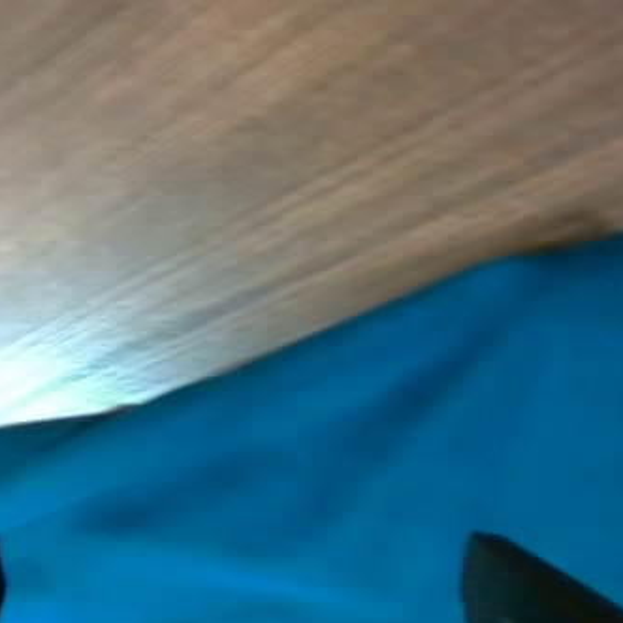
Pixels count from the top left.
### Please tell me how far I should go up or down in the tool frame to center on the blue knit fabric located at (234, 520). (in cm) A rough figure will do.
down by 8

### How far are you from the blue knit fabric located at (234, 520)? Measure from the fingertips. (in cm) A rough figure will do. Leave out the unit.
13

